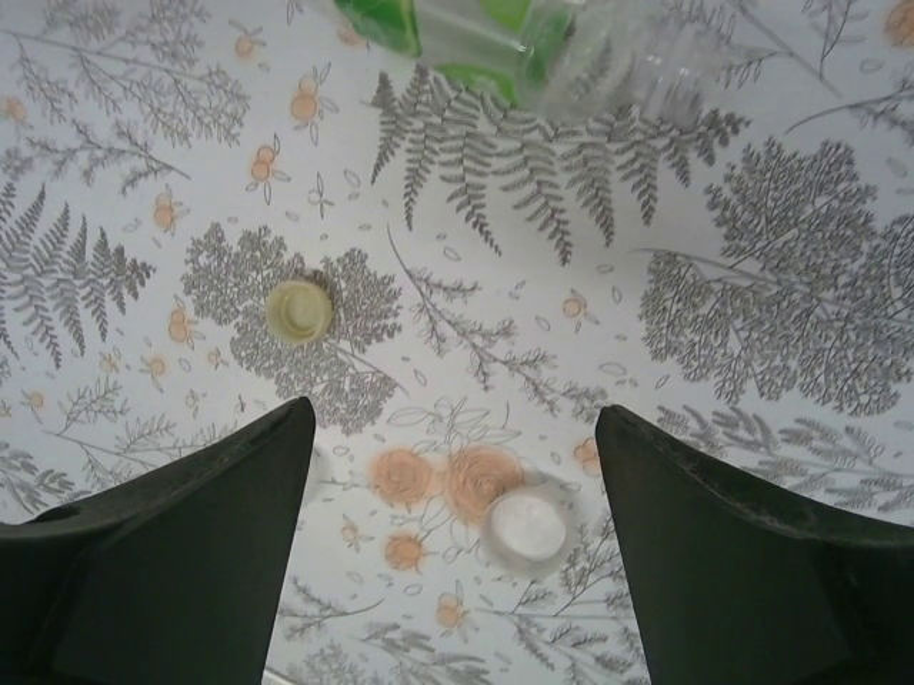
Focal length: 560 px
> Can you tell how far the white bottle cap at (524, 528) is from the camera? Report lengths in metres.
approximately 0.262 m
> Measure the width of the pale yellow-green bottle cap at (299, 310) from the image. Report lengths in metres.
approximately 0.035 m
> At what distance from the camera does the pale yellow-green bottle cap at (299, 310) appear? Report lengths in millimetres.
approximately 276 mm
